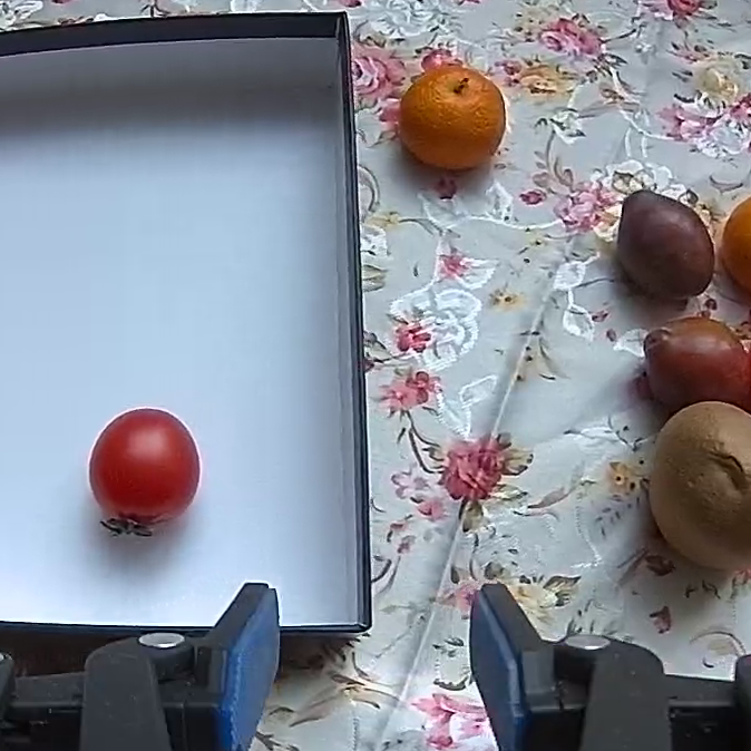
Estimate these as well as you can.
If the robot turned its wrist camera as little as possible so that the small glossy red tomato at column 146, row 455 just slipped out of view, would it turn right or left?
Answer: right
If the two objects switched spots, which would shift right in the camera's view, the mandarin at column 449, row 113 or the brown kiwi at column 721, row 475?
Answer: the mandarin
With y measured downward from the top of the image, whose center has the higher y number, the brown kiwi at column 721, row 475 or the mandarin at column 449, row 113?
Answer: the brown kiwi
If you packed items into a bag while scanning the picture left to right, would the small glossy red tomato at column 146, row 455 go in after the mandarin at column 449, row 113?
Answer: no
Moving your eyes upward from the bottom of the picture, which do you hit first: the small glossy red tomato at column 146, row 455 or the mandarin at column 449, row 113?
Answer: the small glossy red tomato
